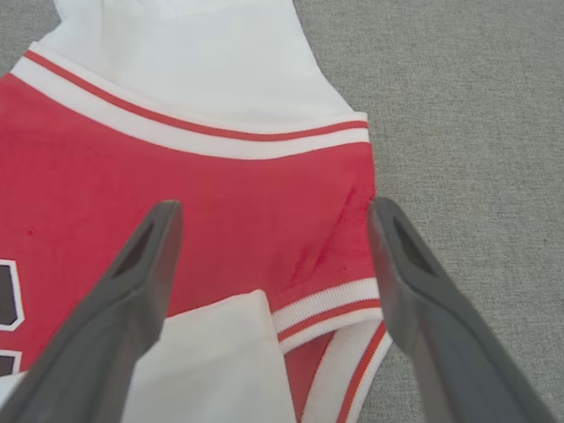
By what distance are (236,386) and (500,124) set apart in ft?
0.57

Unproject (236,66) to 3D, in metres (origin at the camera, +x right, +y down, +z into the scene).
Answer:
(-0.022, -0.070, 0.222)

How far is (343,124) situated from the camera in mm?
198

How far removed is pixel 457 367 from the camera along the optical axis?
6.9 cm

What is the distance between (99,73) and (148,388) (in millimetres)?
136

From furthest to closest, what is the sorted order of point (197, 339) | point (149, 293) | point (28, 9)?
1. point (28, 9)
2. point (197, 339)
3. point (149, 293)

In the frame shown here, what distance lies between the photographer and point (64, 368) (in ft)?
0.22

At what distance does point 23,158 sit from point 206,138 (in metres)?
0.07

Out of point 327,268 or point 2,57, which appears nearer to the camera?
point 327,268

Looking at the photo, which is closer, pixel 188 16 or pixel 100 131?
pixel 100 131

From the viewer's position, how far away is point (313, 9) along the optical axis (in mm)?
249

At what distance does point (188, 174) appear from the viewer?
7.61 inches

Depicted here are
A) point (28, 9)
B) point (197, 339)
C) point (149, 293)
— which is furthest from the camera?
point (28, 9)

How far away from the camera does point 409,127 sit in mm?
220

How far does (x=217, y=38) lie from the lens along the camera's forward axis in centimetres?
23.0

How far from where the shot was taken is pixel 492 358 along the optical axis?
0.07m

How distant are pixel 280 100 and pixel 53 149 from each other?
10.0 centimetres

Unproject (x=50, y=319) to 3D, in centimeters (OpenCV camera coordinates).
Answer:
(-8.4, 3.9, 17.0)

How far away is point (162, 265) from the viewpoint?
0.09m

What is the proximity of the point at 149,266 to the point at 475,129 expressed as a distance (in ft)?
0.62

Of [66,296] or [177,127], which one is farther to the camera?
[177,127]

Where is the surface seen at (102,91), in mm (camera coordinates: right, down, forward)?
(-79, -53, 204)

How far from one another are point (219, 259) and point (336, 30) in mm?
141
